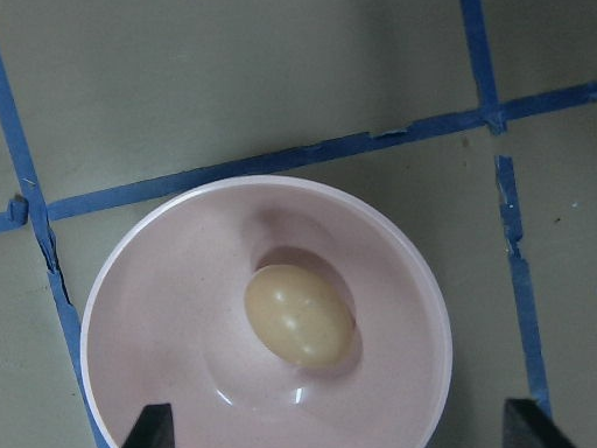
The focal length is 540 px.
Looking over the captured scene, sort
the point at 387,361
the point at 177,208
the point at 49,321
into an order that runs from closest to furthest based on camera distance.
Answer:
1. the point at 177,208
2. the point at 387,361
3. the point at 49,321

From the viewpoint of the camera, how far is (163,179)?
273 millimetres

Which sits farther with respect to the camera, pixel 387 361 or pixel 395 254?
pixel 387 361

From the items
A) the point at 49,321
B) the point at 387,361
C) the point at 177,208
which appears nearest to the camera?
the point at 177,208

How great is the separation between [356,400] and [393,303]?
0.179 feet

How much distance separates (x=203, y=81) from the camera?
0.266m

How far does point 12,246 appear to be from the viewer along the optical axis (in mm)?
278

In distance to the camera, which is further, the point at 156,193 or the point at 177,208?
the point at 156,193

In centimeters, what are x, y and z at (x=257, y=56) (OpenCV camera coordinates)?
(-2.0, -8.2, 26.5)

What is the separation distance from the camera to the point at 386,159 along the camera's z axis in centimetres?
27.3

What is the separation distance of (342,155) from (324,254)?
0.051m

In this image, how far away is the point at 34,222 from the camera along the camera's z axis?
276 mm

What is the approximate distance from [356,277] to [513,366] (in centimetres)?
10.3

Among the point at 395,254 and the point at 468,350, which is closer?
the point at 395,254

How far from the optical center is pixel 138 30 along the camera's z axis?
26.2cm

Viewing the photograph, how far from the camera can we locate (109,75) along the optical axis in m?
0.265

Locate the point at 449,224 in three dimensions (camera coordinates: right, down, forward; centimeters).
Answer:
(7.8, 0.0, 27.9)

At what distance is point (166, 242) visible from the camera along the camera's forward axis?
241 mm

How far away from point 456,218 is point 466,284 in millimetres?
35

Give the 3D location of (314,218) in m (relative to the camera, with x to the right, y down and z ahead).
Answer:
(0.007, -0.002, 0.254)

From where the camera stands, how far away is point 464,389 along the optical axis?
11.55 inches

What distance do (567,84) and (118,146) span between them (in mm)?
227

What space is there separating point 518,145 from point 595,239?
65mm
